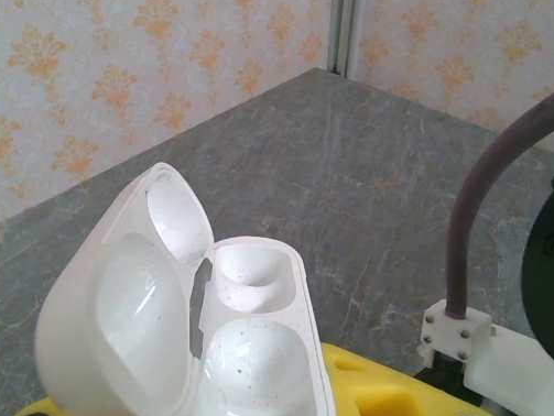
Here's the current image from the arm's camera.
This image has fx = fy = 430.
The white charging case at (230, 361) has a depth from the camera of 7.2 cm.
The distance between the lens and the point at (57, 40) is 42.3 cm.
The estimated depth of the point at (352, 254) from the camera is 43.2 cm.
Comparing how far the point at (291, 273) and the point at (518, 299) are from the camera, the farther is the point at (518, 299).
The point at (156, 212) lies at roughly 8.4 cm from the camera.
For the point at (240, 248) versus the point at (414, 78), the deeper object is the point at (414, 78).
